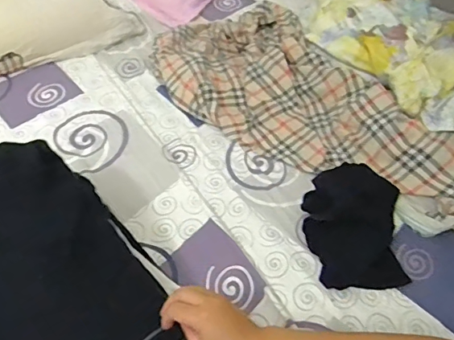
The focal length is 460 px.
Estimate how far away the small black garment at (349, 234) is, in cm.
70.8
